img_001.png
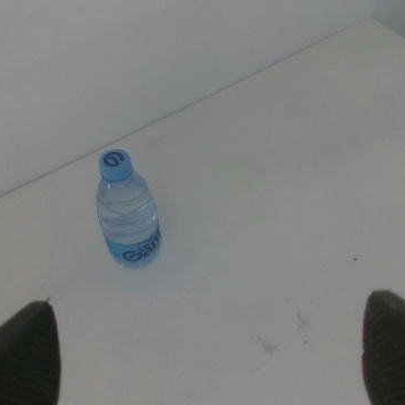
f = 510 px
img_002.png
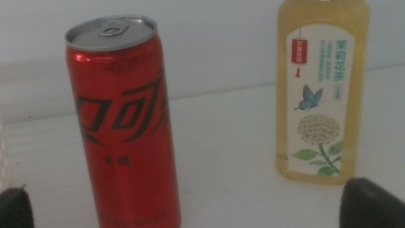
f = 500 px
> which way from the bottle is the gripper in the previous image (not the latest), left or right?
Right
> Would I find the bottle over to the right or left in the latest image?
Right
